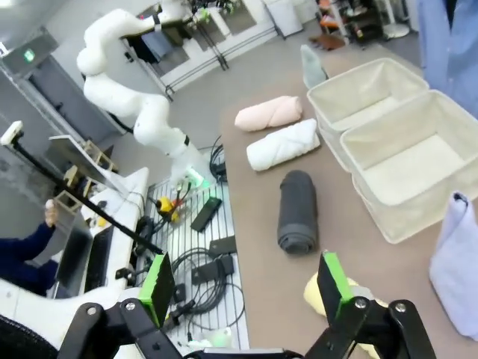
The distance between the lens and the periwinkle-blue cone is 30.1 cm.
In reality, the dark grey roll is 8.6 cm wide.
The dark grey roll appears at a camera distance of 56.2 cm.
